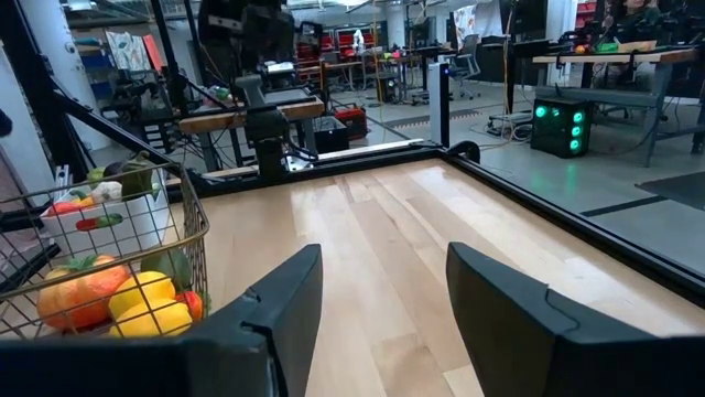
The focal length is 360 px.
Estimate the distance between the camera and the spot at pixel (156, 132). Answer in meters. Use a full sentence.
The estimated depth of the spot at pixel (156, 132) from the camera is 1.97 m.

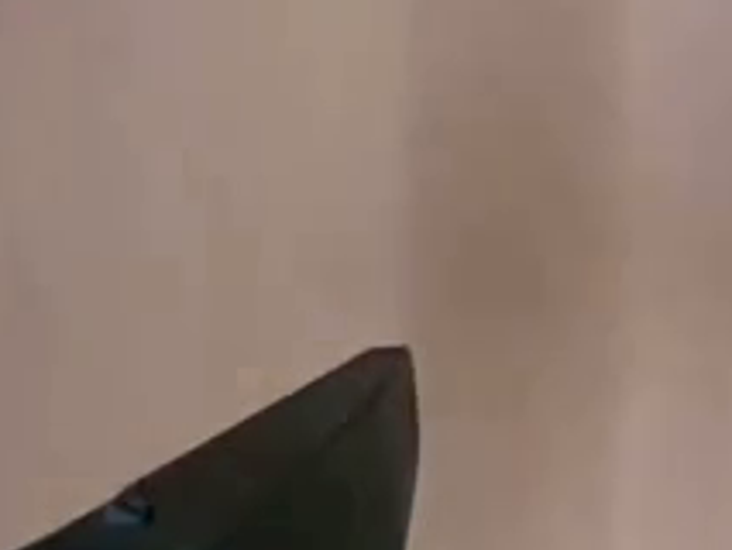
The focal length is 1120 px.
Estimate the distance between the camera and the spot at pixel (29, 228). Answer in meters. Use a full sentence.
The estimated depth of the spot at pixel (29, 228) from the camera is 0.28 m.

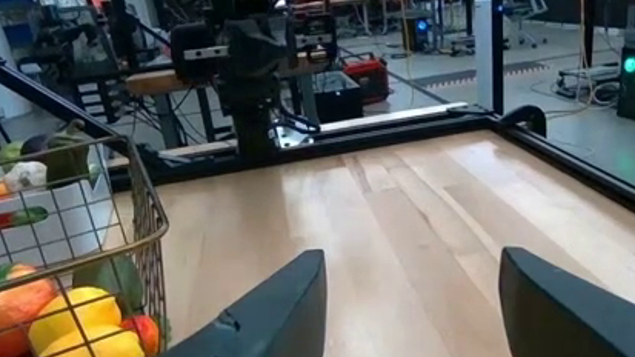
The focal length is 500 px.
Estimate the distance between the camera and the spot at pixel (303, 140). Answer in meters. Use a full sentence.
The estimated depth of the spot at pixel (303, 140) from the camera is 0.80 m.

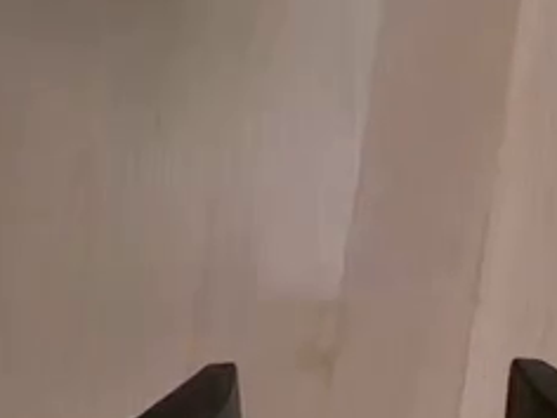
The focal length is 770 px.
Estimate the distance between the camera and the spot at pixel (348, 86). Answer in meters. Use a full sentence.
The estimated depth of the spot at pixel (348, 86) from the camera is 0.26 m.

